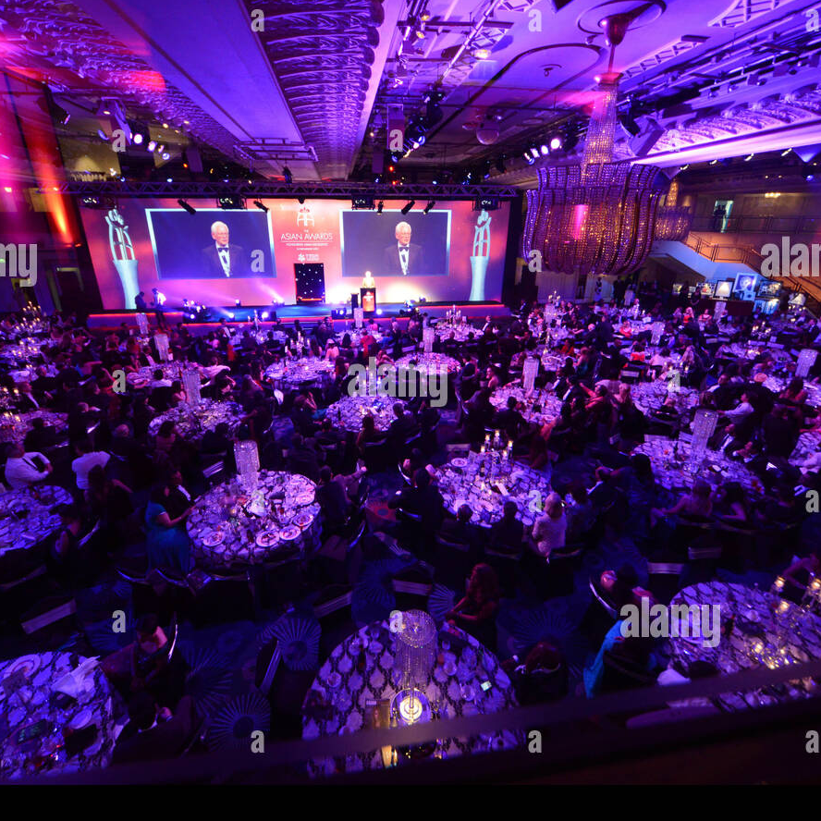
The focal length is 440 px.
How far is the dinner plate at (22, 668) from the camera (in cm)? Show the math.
Edge pixels: (7, 667), (40, 666)
True span ≈ 23.9 cm
Span in the image = sqrt((40 - 7)^2 + (667 - 666)^2) = 33 px
Distance = focal length * true span / span in the image = 440 * 23.9 / 33 = 318.7 cm
